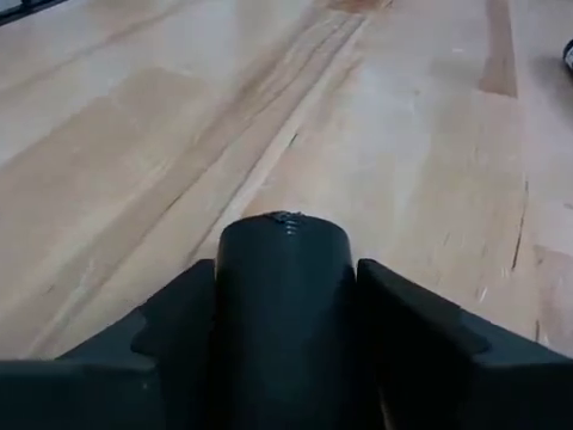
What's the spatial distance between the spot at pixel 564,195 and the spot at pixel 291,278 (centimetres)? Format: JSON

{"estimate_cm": 10.6}

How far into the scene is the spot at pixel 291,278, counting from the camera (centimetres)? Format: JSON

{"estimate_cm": 8.9}

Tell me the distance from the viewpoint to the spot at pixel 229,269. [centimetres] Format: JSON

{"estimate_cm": 9.4}

